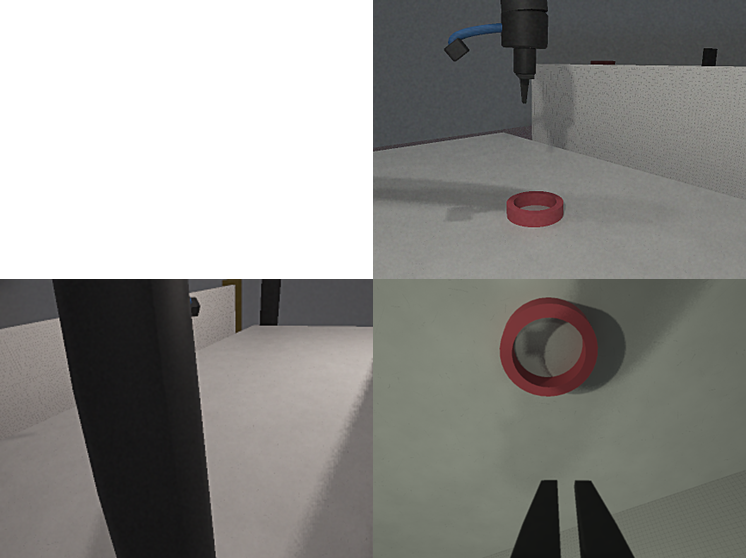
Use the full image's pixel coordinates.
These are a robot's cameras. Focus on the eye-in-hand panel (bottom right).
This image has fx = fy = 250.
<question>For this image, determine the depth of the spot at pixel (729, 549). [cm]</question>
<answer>50.0 cm</answer>
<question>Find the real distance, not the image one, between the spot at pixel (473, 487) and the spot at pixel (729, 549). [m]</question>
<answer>0.496 m</answer>
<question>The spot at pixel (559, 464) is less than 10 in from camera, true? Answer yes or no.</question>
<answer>No</answer>
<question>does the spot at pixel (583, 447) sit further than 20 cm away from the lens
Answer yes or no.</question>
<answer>Yes</answer>
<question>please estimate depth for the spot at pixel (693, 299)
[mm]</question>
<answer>261 mm</answer>
